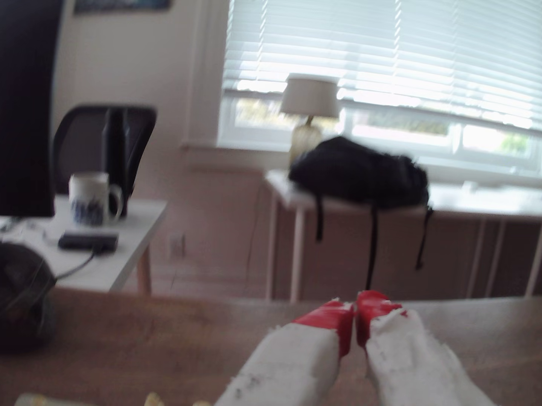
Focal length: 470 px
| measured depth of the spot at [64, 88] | 178.9 centimeters |
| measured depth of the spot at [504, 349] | 47.3 centimeters |
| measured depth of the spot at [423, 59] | 183.9 centimeters |
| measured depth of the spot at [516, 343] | 48.6 centimeters |
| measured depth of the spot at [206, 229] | 197.5 centimeters |
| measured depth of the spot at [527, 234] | 209.1 centimeters |
